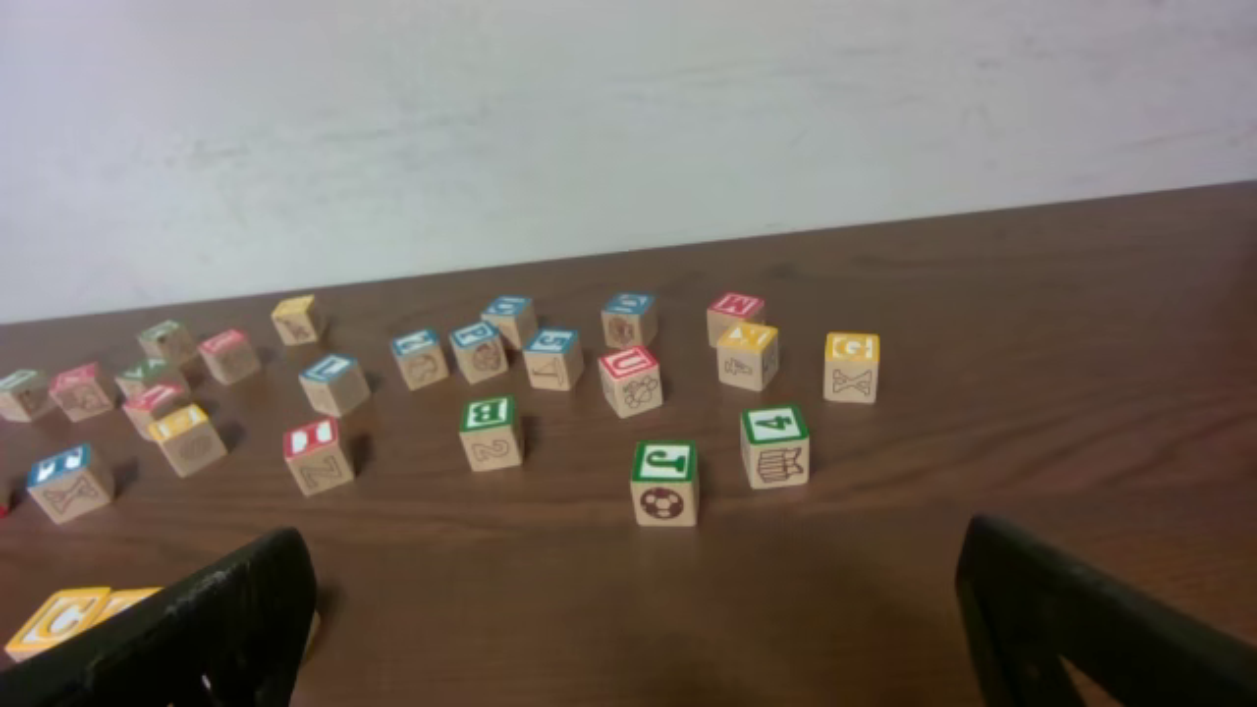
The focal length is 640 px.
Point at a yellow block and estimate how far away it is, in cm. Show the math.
Pixel: (849, 346)
Endpoints: (827, 346), (878, 348)
Size in pixels = √((878 − 827)² + (348 − 346)²) = 51 px
Real size ≈ 2.9 cm
Depth = focal length × real size / size in pixels = 640 × 2.9 / 51 = 36.4 cm
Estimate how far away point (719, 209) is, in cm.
60.4
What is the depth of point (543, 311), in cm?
54.1
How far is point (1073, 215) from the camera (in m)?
0.560
